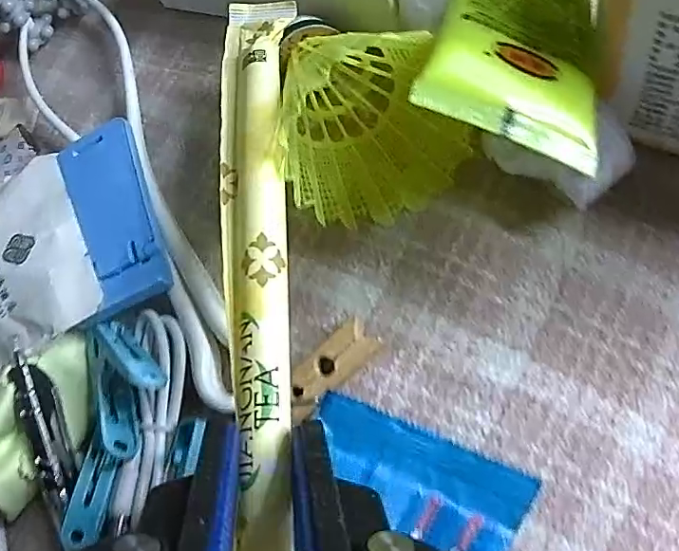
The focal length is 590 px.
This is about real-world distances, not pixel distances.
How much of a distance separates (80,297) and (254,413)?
9.5 centimetres

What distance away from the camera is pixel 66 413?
0.580ft

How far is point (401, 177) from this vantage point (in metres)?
0.18

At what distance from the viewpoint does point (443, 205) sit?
18.1 cm

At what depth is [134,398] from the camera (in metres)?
0.17

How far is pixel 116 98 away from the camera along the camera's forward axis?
0.23 meters

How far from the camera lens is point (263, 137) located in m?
0.14

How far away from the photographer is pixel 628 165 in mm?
150

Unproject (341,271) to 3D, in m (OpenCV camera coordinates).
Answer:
(0.001, -0.001, 0.184)

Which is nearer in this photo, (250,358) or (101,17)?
(250,358)

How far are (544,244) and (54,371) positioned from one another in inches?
6.46

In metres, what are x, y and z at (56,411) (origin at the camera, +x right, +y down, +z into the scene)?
(-0.092, 0.045, 0.173)

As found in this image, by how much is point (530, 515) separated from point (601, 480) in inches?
0.89

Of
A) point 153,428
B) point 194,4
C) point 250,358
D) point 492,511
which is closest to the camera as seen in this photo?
point 250,358

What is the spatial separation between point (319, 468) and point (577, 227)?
0.11 meters

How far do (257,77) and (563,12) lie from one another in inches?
3.52

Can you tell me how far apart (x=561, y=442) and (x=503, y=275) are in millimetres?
52

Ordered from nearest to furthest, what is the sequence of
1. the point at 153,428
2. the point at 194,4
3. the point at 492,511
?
the point at 492,511, the point at 153,428, the point at 194,4

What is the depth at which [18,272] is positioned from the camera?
0.18 metres

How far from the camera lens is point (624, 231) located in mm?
164

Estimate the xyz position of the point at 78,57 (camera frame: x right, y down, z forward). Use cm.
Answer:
(-12.1, -10.5, 24.4)

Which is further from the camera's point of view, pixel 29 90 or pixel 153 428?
pixel 29 90

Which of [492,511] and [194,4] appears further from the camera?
[194,4]
